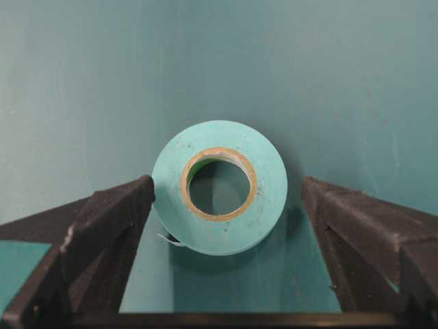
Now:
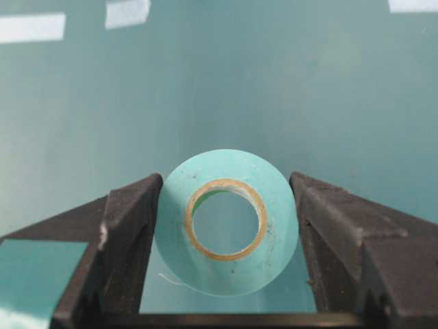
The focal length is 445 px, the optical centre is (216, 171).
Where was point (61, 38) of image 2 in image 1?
out of view
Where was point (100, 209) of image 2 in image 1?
on the gripper
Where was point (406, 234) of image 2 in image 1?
on the gripper
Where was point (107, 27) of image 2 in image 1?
out of view
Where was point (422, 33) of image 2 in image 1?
out of view
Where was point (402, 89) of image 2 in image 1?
out of view
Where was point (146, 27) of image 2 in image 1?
out of view
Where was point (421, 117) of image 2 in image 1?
out of view
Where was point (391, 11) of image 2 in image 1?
out of view
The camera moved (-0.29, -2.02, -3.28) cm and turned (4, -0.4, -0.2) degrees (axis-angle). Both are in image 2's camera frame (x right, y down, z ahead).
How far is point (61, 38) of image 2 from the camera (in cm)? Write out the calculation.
In image 1: out of view, so can't triangulate
Depth by eye ≈ 26.3 cm
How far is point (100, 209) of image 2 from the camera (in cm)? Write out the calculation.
In image 1: it moves with the camera, so can't triangulate
Depth by eye ≈ 11.2 cm
